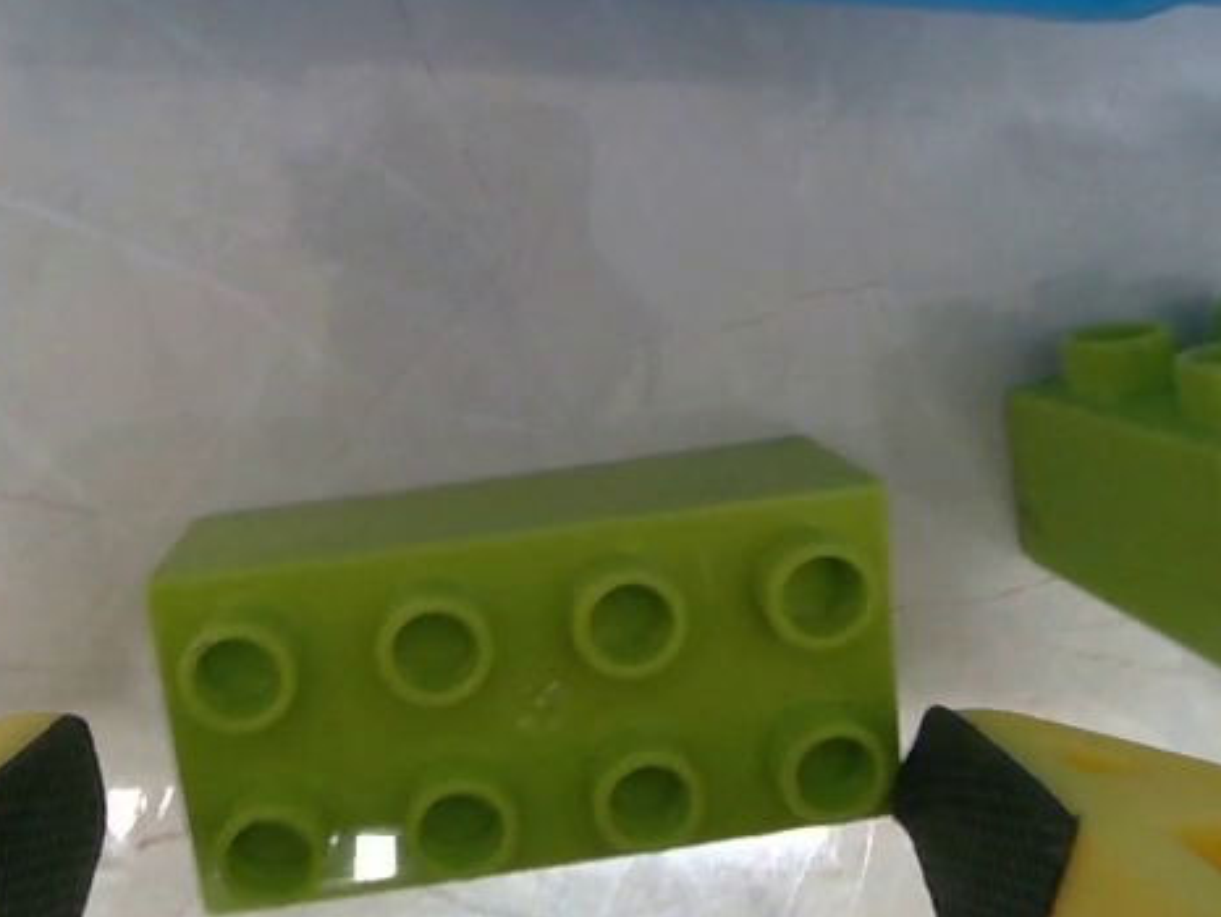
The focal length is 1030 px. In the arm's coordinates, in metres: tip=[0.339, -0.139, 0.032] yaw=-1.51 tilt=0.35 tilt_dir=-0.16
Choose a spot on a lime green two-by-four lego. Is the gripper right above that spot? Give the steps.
Lime green two-by-four lego: pixel (525, 664)
Where the gripper would land: (504, 767)
Error right in the image ≈ 0.002 m
Error up in the image ≈ 0.011 m
Image right, in the arm's axes = (cos(yaw), sin(yaw)) = (cos(-1.51), sin(-1.51)) = (0.061, -0.998)
Image up, in the arm's axes = (-sin(yaw), cos(yaw)) = (0.998, 0.061)
Move = error right * image right + error up * image up = 0.002 * (0.061, -0.998) + 0.011 * (0.998, 0.061) = (0.011, -0.001) m
New position = tip + move = (0.339, -0.139) + (0.011, -0.001) = (0.350, -0.140) m
Length of the move = sqrt(0.011^2 + (-0.001)^2) = 0.011 m
Lined up (within 0.02 m)? 0.011 < 0.02, so yes
